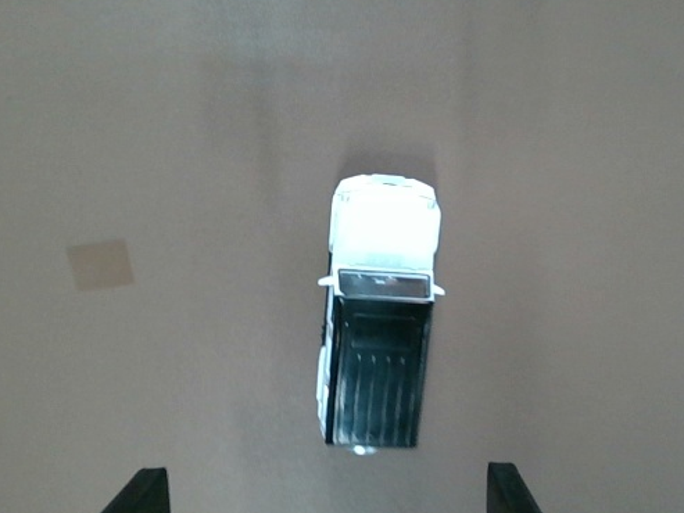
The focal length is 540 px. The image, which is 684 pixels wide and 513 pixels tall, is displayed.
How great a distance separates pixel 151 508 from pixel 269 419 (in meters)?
0.153

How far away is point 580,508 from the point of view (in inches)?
11.94

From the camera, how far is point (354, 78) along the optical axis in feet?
0.852

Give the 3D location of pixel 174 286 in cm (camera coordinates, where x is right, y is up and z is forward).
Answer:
(-8.5, -1.5, 27.5)

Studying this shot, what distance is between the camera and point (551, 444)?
296 mm

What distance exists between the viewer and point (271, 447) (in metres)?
0.292

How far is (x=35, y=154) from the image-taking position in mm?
262

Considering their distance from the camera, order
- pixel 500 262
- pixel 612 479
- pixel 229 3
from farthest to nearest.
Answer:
pixel 612 479
pixel 500 262
pixel 229 3

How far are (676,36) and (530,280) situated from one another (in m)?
0.139

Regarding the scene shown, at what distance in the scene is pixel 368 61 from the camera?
259 millimetres

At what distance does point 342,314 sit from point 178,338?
0.098 metres

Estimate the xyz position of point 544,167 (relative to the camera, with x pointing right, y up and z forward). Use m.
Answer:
(0.102, 0.045, 0.269)

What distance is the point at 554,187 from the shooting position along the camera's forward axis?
0.271 metres

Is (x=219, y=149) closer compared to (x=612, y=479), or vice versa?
(x=219, y=149)

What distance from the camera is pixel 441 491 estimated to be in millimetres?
299

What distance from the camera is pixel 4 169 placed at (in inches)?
10.36

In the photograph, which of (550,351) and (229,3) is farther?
(550,351)

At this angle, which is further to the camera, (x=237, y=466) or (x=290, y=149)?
(x=237, y=466)

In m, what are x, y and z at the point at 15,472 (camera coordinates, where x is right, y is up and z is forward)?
(-0.175, -0.116, 0.290)

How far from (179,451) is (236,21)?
22.1 cm

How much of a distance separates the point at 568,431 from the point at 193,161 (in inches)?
9.78

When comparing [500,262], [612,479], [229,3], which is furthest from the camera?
[612,479]

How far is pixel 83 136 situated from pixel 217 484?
0.194 m
